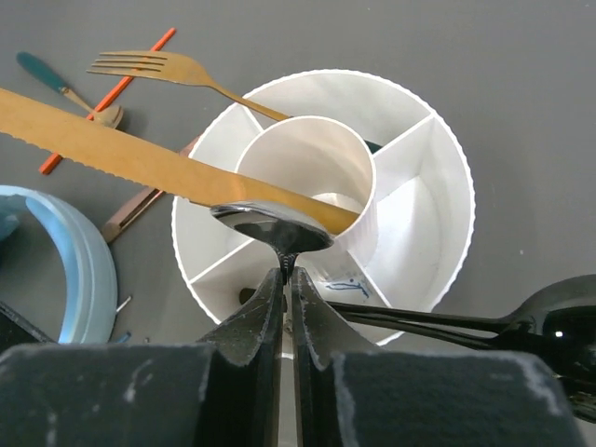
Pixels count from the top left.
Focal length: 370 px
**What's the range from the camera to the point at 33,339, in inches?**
~7.2 in

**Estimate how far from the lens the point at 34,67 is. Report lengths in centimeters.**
~37.6 cm

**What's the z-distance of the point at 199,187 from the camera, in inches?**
~6.3 in

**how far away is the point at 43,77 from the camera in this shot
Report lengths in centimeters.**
~37.0 cm

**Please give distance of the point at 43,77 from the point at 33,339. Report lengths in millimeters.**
~308 mm

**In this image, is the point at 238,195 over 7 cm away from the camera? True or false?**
true

